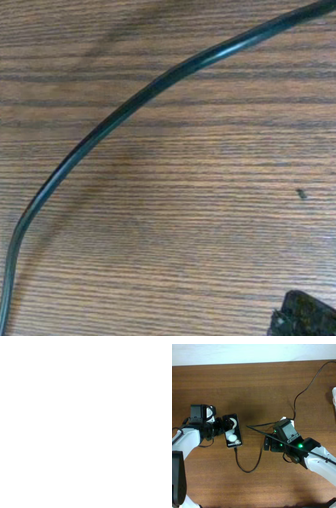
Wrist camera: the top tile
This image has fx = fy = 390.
Question: Please estimate how far the charger at pixel <11, 250> lies from pixel <290, 265>. (Unit: centimeters)
Answer: 11.3

Question: Please estimate how far pixel <8, 56> lies from pixel <118, 18>. (Unit: centimeters)
Answer: 5.5

Question: Please estimate how far pixel <92, 263> lies from pixel <29, 236>. (Unit: centimeters)
Answer: 3.2

Question: Please estimate how far pixel <105, 240> lies from pixel <87, 166>. (Unit: centimeters)
Answer: 3.3

Question: Range to pixel <29, 236>, in centimeters?
Answer: 17.3

Question: is pixel <87, 166> closer than 20 cm to the camera
Answer: yes

